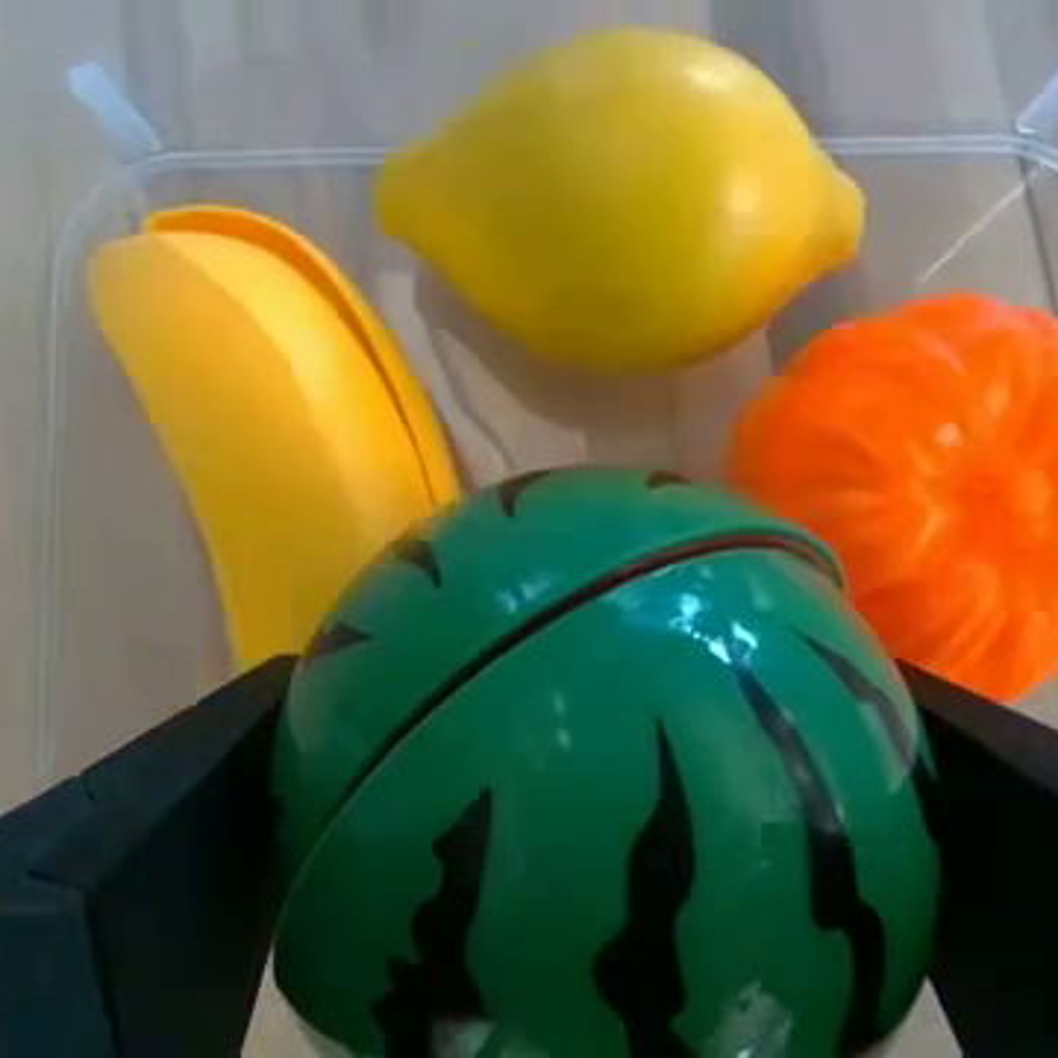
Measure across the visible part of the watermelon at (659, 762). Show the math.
Real size ≈ 5.3 cm
Edges: (274, 762), (933, 762)
Size in the image = 933 − 274 = 659 px
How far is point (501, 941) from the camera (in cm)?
6.5
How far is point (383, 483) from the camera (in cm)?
12.1
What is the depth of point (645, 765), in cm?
6.5
